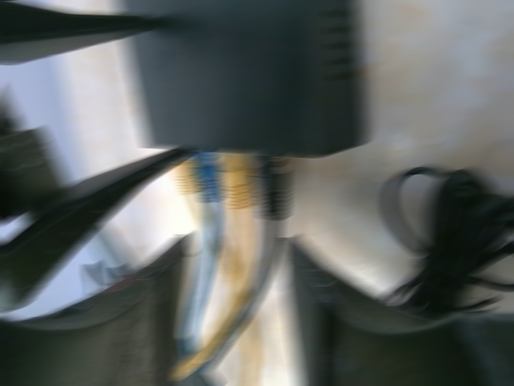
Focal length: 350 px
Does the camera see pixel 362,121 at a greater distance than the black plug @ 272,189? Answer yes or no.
no
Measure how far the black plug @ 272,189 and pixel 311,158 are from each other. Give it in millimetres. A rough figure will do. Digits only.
22
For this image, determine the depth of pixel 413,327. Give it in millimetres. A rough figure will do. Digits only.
64
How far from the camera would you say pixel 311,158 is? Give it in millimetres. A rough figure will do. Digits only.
155
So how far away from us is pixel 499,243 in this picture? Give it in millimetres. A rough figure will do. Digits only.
101
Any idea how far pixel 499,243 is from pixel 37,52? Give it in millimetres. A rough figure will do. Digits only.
204
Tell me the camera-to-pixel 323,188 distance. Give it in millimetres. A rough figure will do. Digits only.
154
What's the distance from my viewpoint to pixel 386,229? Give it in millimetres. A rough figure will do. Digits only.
134
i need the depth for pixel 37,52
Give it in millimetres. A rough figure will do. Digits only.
164
